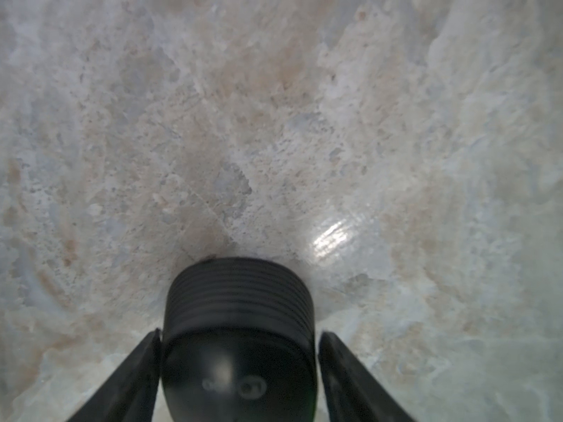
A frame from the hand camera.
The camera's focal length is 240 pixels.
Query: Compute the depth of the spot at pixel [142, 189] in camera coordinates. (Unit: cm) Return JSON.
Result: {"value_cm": 8.4}
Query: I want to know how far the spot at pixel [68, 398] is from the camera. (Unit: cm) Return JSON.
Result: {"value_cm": 10.5}
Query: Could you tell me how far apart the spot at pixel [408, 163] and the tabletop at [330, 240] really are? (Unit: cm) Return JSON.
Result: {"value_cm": 3.9}
